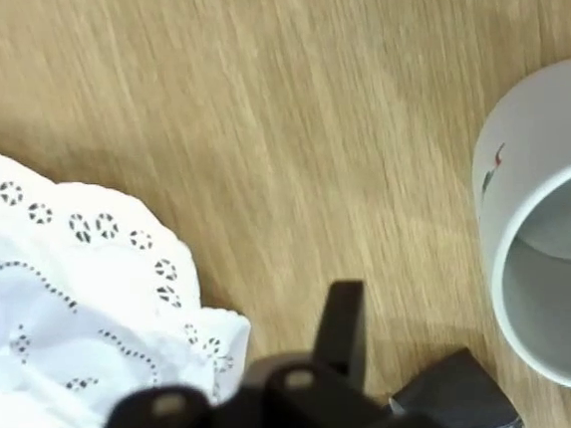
point 344,381 or point 417,305 nearer to camera
point 344,381
point 245,12 or point 566,354 nearer to camera
point 566,354
point 378,346 or point 290,14 nearer to camera
point 290,14
What is the distance between the camera and point 196,335?
approximately 0.36 m
Estimate the real-world distance between point 566,354 and point 196,335.
approximately 0.18 m
What is the direct line distance between point 245,12 and point 417,305?
approximately 0.15 m
So how far is point 290,14 from point 344,381?
approximately 0.22 m
